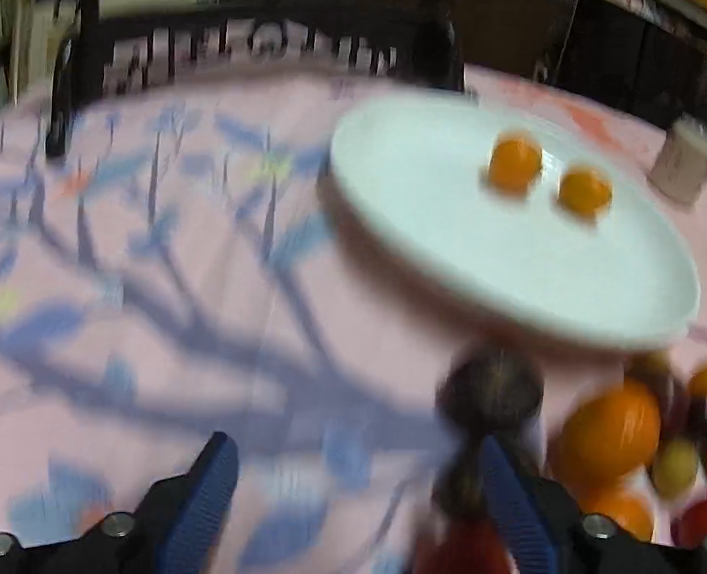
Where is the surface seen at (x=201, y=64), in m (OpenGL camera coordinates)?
(-0.137, 0.205, -0.352)

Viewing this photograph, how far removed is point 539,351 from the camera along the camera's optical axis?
8.04 inches

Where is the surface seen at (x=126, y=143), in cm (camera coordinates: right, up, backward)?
(-17.0, 11.0, -29.0)

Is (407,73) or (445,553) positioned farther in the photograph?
(407,73)

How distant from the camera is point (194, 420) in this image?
0.15m

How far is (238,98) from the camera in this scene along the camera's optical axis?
0.35 m

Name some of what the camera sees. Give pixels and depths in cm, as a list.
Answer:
- beige cup (682,158): 35.7 cm
- dark fruit (491,387): 16.2 cm
- white plate (430,211): 26.4 cm

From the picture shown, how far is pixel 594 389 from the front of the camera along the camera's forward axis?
193mm

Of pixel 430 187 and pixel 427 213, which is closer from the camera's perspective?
pixel 427 213

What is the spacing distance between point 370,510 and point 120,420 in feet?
0.33

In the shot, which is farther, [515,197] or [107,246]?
[515,197]

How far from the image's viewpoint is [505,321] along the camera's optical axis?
0.18 meters

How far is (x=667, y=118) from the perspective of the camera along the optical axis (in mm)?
1739

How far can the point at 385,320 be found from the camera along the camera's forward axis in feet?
0.67

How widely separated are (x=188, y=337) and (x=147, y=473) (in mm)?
63

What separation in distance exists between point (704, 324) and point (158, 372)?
0.35m

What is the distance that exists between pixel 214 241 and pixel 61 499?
148mm

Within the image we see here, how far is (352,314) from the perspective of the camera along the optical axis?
202 mm
